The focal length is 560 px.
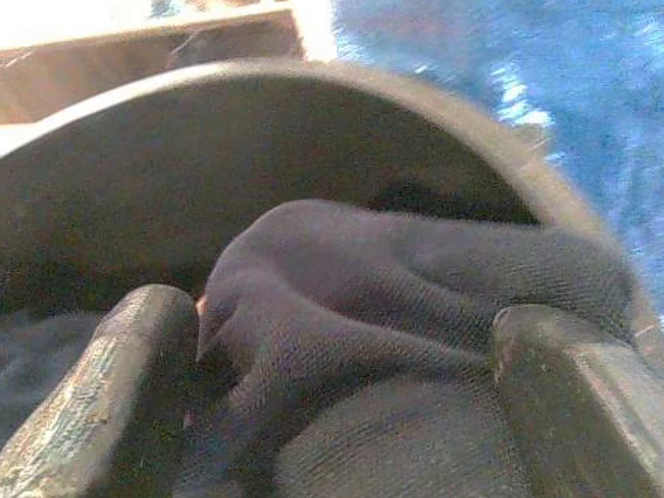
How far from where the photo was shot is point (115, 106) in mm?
239

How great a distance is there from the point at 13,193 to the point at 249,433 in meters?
0.21

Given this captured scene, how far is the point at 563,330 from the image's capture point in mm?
82

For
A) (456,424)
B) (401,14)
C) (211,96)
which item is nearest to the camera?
(456,424)

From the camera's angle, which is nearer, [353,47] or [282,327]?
[282,327]

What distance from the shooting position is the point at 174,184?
271 millimetres

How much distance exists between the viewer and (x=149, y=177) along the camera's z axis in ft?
0.88

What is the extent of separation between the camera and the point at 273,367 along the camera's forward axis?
9.7 centimetres

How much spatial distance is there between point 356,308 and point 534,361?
0.04m

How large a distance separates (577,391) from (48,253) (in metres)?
0.27

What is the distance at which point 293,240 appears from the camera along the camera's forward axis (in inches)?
4.82

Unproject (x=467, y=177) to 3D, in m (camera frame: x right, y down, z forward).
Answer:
(0.039, -0.021, 0.168)

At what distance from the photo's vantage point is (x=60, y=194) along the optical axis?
262 mm

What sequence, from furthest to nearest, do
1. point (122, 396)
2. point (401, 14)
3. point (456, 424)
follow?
point (401, 14) → point (456, 424) → point (122, 396)

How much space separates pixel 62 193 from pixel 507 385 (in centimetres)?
23.5

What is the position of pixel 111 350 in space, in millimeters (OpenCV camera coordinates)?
(-29, 13, 71)

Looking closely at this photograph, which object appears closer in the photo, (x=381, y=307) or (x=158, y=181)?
(x=381, y=307)

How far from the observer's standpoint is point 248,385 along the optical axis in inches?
3.87

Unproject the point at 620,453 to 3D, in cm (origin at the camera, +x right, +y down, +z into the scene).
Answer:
(3.2, 2.2, 6.3)

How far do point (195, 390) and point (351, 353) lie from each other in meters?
0.03

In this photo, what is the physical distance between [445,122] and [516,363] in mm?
97

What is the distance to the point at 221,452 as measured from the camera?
9.8 centimetres

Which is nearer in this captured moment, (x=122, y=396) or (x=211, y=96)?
(x=122, y=396)
